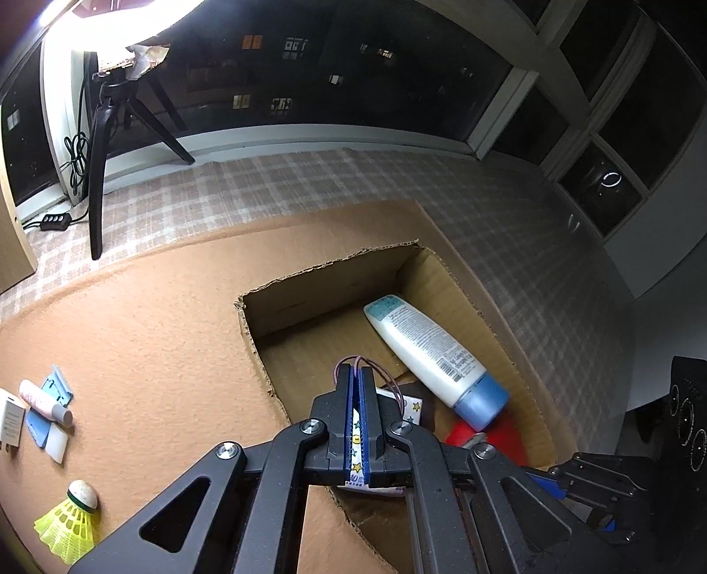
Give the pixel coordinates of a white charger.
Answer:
[11,420]

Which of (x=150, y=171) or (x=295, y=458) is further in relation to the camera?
(x=150, y=171)

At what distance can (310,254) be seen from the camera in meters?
0.278

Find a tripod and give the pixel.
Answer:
[102, 146]

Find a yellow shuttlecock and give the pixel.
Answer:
[71,517]

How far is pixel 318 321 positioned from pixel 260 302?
6.6 centimetres

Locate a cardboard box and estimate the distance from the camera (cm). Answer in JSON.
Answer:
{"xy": [336, 270], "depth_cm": 20.8}

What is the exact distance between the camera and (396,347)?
22.6 centimetres

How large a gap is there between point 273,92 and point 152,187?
0.769 ft

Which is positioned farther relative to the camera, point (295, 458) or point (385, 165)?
point (385, 165)

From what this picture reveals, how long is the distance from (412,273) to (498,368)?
12.2 cm

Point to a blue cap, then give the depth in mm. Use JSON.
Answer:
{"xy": [481, 401], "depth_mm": 183}

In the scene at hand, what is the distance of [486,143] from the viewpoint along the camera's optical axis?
1.995 feet

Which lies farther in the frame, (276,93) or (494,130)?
(494,130)

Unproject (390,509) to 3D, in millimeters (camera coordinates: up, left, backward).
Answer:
(-172, -29, -166)

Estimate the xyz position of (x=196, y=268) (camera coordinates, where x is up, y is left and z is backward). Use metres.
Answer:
(0.025, 0.152, -0.229)

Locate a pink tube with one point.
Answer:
[44,402]

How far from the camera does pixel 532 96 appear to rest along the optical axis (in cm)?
51.1

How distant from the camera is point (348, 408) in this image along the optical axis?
89 mm

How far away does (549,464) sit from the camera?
0.156 meters

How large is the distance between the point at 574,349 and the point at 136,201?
69.7 cm

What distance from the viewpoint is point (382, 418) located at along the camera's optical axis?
3.24 inches

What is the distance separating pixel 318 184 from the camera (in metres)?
0.352
